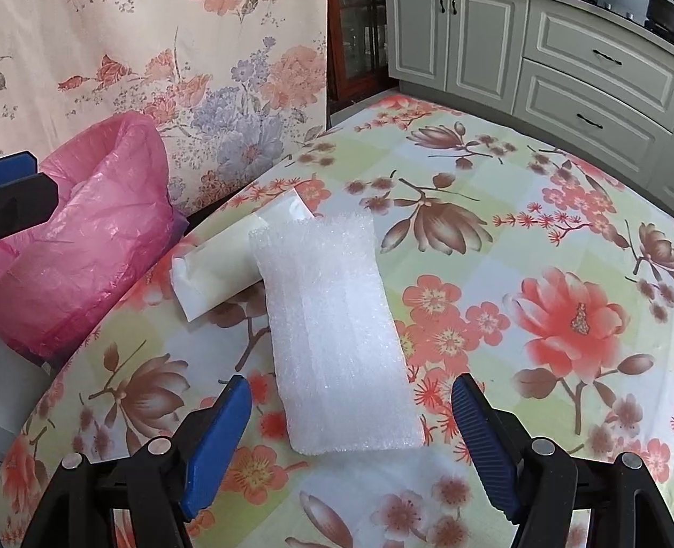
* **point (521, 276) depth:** 17.4 centimetres
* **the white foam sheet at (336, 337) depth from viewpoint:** 12.6 centimetres
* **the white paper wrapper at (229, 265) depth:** 17.9 centimetres
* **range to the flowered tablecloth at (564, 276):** 16.9 centimetres
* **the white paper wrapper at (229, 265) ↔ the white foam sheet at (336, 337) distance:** 8.5 centimetres
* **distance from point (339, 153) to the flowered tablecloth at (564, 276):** 19.8 centimetres
